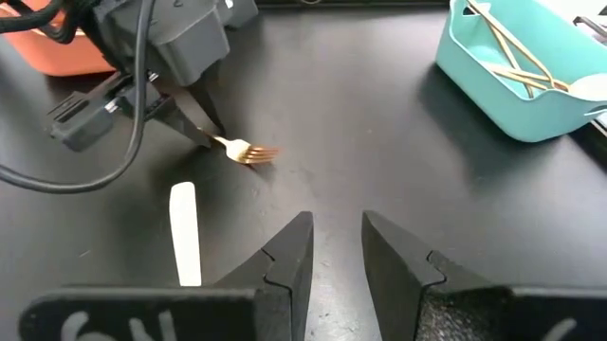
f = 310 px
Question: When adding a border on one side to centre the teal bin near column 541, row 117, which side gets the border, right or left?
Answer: right

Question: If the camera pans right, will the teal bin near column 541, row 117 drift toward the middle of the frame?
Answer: yes

